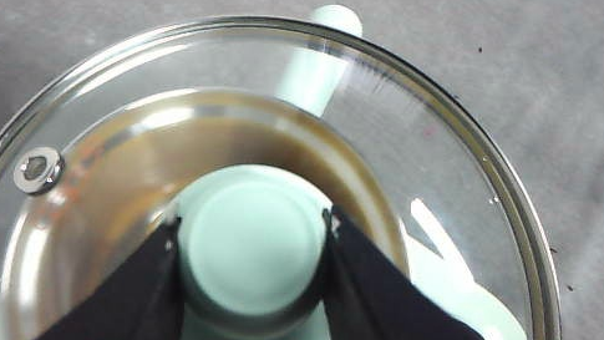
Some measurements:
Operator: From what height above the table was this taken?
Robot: 14.3 inches
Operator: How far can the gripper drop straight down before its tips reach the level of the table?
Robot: 9.6 inches
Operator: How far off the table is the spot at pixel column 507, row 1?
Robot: 0.0 inches
